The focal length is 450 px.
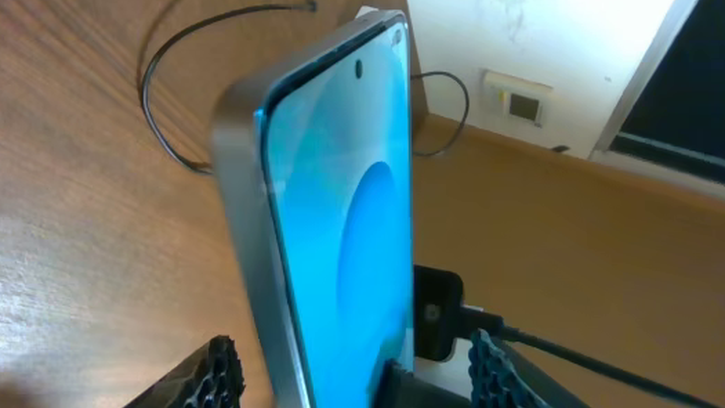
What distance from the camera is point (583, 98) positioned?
2.504 feet

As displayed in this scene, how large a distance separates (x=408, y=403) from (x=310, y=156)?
0.309 ft

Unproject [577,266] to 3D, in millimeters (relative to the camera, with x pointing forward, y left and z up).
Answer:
(864, -413, -120)

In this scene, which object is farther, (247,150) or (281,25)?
(281,25)

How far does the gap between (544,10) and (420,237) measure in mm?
507

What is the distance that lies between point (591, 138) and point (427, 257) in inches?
15.58

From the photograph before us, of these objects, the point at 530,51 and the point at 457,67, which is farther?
the point at 457,67

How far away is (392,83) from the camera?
0.355ft

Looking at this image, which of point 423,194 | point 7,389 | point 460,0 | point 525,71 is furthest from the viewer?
point 423,194

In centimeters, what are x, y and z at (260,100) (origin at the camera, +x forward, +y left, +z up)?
(5.3, 1.2, 1.2)

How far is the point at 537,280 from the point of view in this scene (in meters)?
0.873

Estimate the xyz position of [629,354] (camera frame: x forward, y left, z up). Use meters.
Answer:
(0.788, -0.468, -0.265)

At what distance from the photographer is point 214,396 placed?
82 mm

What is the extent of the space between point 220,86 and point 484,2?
0.432m

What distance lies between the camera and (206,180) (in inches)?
18.68

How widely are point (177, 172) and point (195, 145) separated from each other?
1.23 inches

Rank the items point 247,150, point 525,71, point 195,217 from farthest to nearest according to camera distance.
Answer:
point 525,71 > point 195,217 > point 247,150

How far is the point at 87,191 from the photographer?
0.356 meters

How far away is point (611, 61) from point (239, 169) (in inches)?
29.21

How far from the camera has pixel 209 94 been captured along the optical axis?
433 mm

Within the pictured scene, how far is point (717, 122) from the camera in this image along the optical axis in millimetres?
720

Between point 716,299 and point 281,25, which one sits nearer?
point 281,25

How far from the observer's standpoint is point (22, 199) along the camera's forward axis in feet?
1.027
